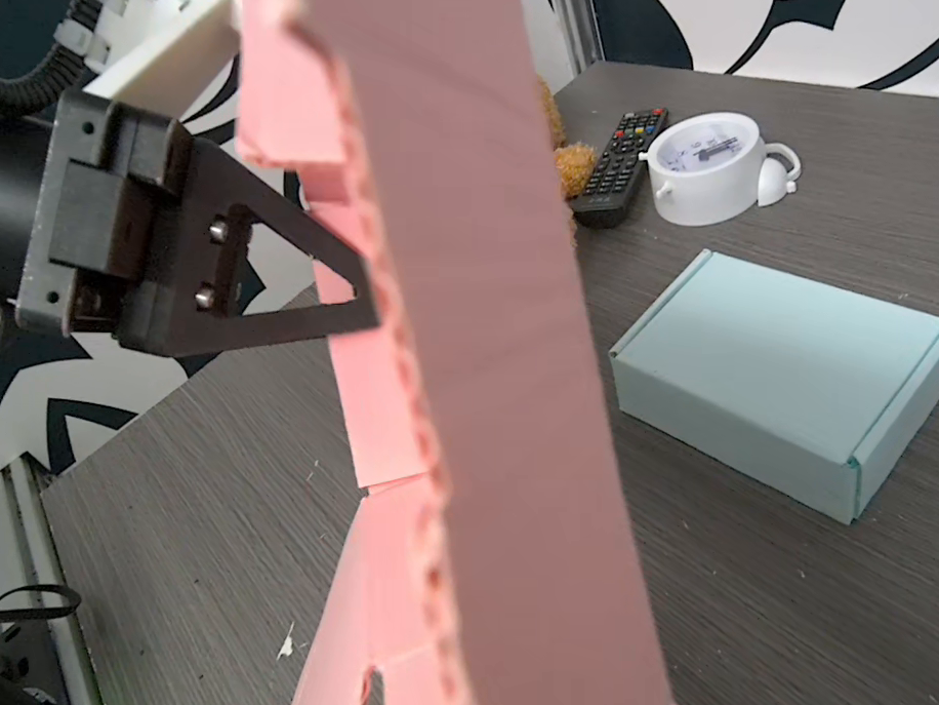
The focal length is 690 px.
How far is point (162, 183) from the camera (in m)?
0.20
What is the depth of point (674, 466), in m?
0.39
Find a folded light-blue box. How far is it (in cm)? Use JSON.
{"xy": [788, 377], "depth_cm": 35.6}
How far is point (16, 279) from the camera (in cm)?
21.9
